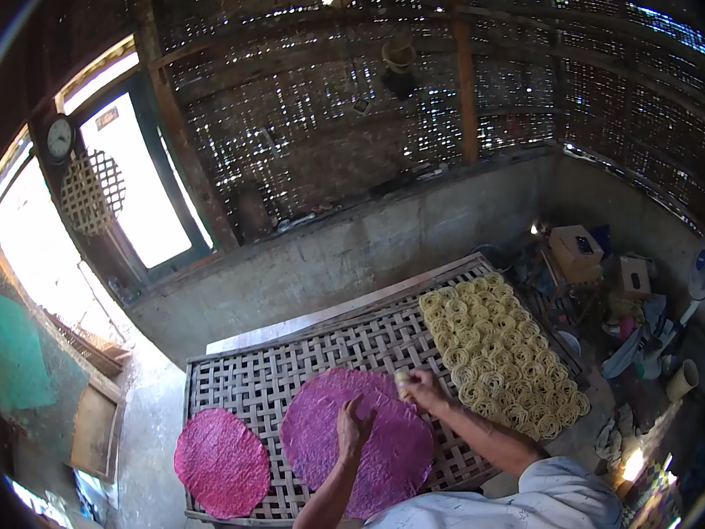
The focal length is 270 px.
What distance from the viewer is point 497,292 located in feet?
2.566

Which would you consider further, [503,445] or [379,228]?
[379,228]

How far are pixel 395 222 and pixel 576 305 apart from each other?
1.295m

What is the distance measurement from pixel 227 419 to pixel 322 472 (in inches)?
12.55

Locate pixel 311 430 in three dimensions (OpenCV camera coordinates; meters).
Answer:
(-0.109, 0.428, 0.596)

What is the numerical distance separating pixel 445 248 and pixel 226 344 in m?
1.409

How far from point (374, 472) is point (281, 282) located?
1076mm

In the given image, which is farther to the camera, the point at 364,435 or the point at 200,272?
the point at 200,272

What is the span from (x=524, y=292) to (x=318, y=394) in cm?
143.4

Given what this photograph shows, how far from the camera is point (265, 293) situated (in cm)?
137.8

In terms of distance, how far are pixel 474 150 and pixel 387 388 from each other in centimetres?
146.0

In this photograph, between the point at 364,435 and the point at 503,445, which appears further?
the point at 364,435

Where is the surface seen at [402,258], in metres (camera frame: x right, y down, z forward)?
(0.302, -0.034, 1.618)

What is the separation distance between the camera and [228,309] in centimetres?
132.0

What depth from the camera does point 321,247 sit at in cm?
135.0

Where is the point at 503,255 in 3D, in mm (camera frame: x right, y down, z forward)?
(1019, -60, 1623)

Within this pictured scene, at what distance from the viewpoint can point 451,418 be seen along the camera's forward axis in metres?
0.431

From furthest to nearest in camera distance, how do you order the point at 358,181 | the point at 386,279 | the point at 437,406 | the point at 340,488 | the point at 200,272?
the point at 386,279 > the point at 358,181 > the point at 200,272 > the point at 437,406 > the point at 340,488

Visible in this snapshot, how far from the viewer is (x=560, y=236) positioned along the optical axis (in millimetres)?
1044

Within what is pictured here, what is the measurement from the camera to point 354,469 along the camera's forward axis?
1.378ft

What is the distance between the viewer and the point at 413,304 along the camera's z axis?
847 millimetres

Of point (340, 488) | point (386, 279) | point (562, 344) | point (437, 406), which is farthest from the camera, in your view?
point (386, 279)

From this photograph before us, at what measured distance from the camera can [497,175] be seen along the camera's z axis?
62.36 inches
